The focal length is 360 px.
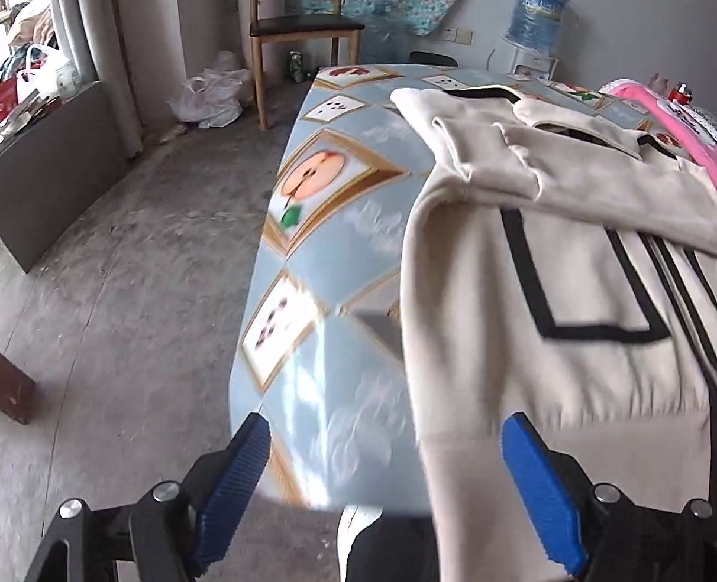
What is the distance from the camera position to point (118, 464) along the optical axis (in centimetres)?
54.9

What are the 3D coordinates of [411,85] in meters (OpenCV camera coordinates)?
(0.071, -0.299, 0.463)

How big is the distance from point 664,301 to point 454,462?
228mm

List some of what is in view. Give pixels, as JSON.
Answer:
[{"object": "wooden chair", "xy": [299, 19]}]

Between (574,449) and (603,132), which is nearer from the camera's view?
(574,449)

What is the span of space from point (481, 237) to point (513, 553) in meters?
0.205

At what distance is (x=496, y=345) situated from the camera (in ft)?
0.611

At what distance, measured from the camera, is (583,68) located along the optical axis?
1.570m

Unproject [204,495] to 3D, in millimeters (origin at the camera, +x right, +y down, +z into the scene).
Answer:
(-36, 45, 67)

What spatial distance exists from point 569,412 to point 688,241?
0.941 feet

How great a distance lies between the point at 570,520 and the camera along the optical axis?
0.057 m

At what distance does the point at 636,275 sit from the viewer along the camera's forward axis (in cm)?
23.8

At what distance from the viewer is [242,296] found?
814 millimetres

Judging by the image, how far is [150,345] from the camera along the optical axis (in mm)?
722

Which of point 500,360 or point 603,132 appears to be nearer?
point 500,360

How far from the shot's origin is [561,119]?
37.8cm

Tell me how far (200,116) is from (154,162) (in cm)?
29.2

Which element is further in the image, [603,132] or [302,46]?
[302,46]
